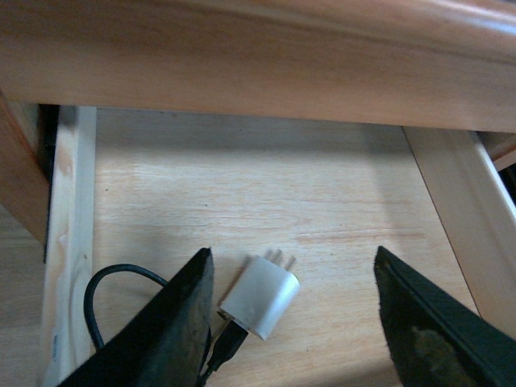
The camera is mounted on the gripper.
**Find x, y, z, in millimeters, such that the white plug is at the fingertip point plus (x, y, z) along the camera axes x right, y down, z forward.**
(-2, 47, 141)

